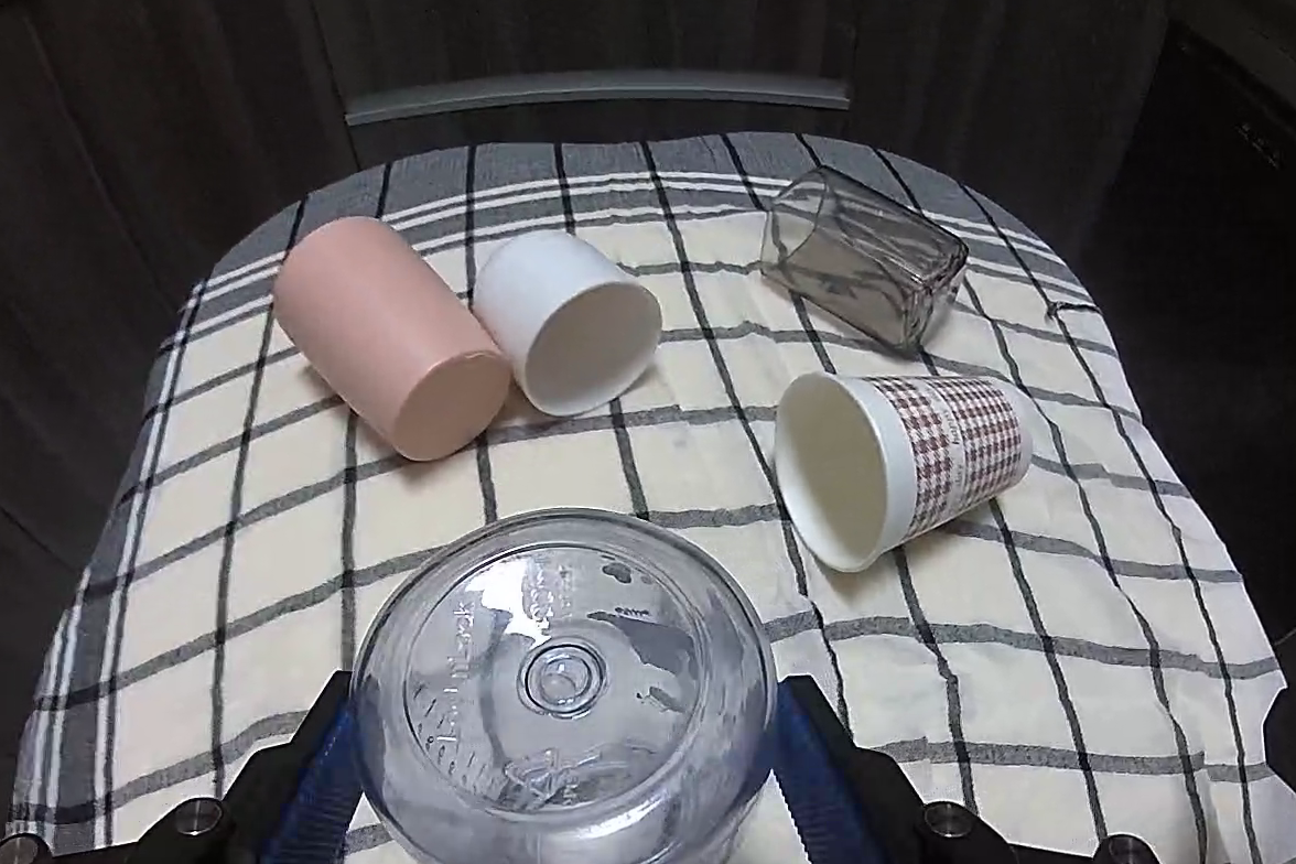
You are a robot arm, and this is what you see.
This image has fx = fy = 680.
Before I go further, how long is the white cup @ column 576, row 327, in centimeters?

8.4

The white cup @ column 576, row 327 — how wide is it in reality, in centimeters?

5.9

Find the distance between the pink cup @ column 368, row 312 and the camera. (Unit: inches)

10.2

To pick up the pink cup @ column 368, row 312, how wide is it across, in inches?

2.5

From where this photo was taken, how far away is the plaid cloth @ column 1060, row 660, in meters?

0.217

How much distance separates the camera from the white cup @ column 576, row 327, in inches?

10.4

